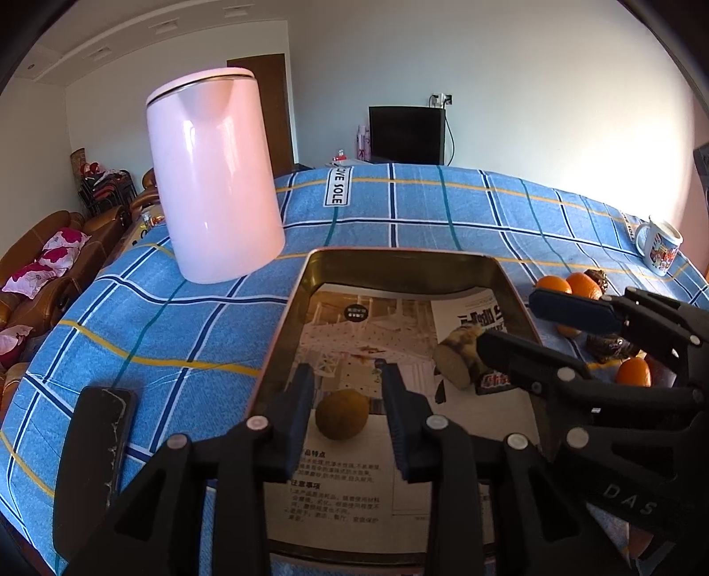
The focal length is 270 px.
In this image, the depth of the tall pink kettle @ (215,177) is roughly 20.7 centimetres.
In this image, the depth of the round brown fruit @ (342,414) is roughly 12.9 centimetres.
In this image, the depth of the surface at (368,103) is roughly 194.5 centimetres.
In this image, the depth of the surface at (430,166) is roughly 37.9 centimetres.
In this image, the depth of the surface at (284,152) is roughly 378.6 centimetres.
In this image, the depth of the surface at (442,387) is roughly 15.8 centimetres.
